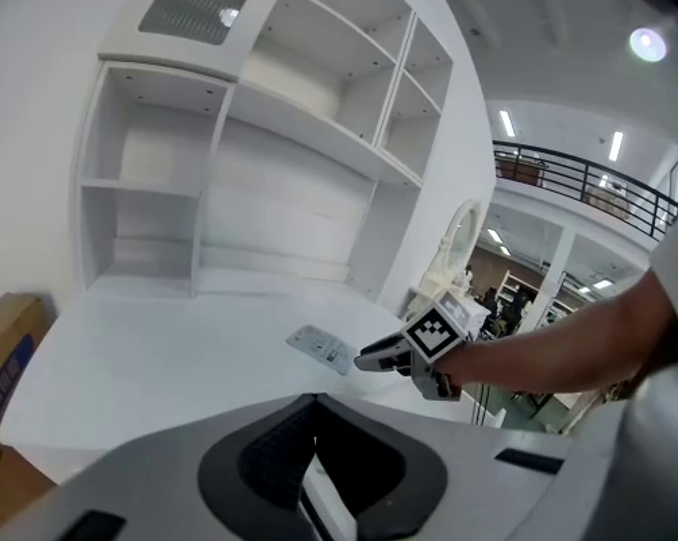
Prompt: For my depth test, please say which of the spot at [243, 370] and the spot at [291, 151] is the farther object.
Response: the spot at [291, 151]

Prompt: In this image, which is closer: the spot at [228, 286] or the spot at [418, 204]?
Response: the spot at [228, 286]

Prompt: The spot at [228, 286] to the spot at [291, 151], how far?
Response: 0.513 m

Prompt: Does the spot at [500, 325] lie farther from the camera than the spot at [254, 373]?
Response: yep

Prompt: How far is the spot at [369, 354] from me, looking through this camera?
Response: 0.345 m

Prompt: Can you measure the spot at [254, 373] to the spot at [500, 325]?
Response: 5.177 m

